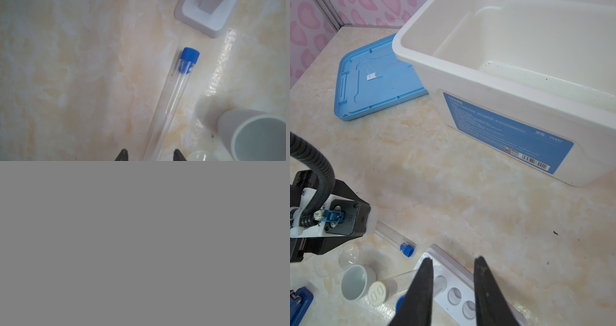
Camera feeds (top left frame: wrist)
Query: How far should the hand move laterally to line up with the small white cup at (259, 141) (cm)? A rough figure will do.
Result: Right by 10 cm.
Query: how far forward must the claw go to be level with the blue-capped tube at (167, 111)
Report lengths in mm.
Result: Roughly 37 mm.
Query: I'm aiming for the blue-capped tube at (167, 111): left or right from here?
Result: Right.
